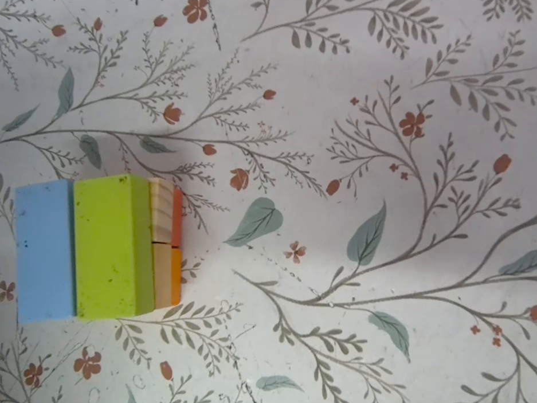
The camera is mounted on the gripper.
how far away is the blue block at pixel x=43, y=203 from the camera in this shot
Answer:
Approximately 18.1cm
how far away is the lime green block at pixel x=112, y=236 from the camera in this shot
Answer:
Approximately 17.3cm
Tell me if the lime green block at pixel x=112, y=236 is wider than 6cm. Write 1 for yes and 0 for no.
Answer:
0
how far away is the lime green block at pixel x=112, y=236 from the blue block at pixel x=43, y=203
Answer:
Approximately 4.0cm
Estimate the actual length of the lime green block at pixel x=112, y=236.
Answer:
Approximately 5.9cm
